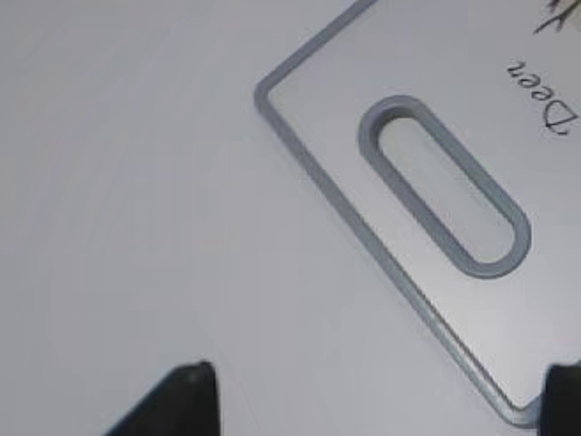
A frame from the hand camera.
**Question:** How far back is point (x=126, y=161) relative to point (x=384, y=332), as seen by the camera? Answer in cm. Just the number.
**Answer:** 7.5

**Question:** How far back is point (x=274, y=41) relative to point (x=571, y=67), as seen by the camera? Answer in cm. Just the number.
**Answer:** 6.3

**Question:** Distance between point (x=571, y=67) and point (x=274, y=41) please
Answer in cm. Just the number.
**Answer:** 16.0

**Question:** How much distance separates the camera from point (x=117, y=376)? Answer in cm. Just the number.
**Answer:** 44.3

